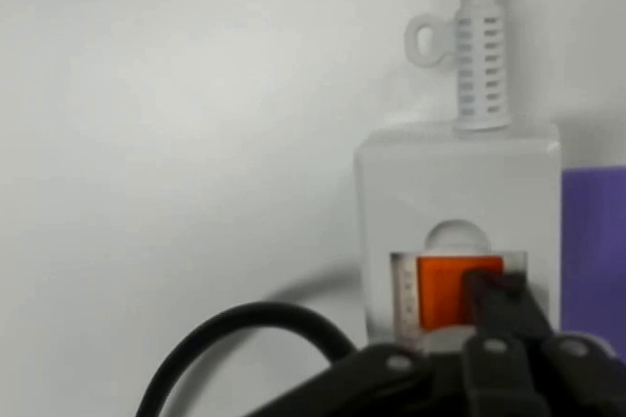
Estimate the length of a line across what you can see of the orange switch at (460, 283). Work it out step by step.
True size ≈ 1.7 cm
Edges: (460, 256), (460, 323)
Size in the image = 323 − 256 = 67 px
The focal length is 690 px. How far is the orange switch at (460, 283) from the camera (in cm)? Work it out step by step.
Distance = focal length × true size ÷ size in the image = 690 × 1.7 ÷ 67 = 17.5 cm
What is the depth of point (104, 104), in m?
0.217
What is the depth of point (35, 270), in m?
0.240
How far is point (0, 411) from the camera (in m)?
0.262
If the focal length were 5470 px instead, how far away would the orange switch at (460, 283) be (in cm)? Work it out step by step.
Distance = focal length × true size ÷ size in the image = 5470 × 1.7 ÷ 67 = 138.8 cm
